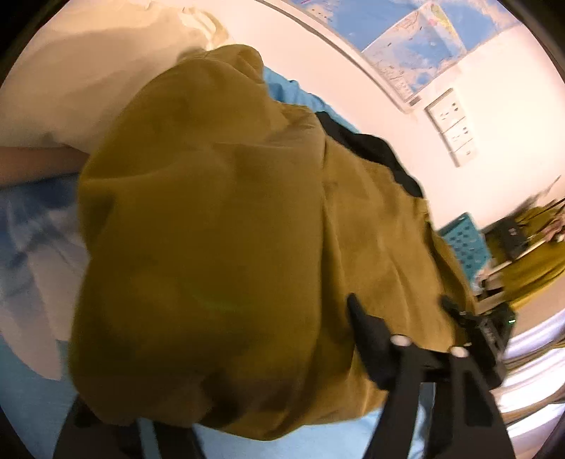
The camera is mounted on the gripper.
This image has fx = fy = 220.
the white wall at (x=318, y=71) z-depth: 26.6 centimeters
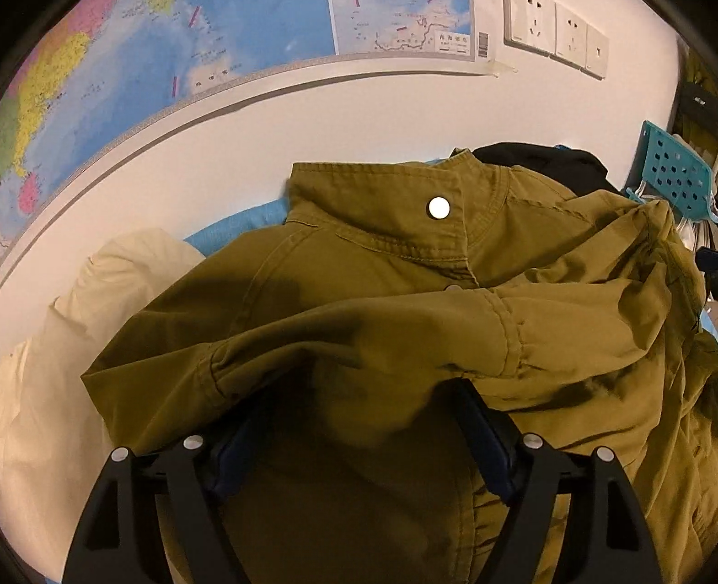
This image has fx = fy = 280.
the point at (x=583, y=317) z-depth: 10.1 centimeters
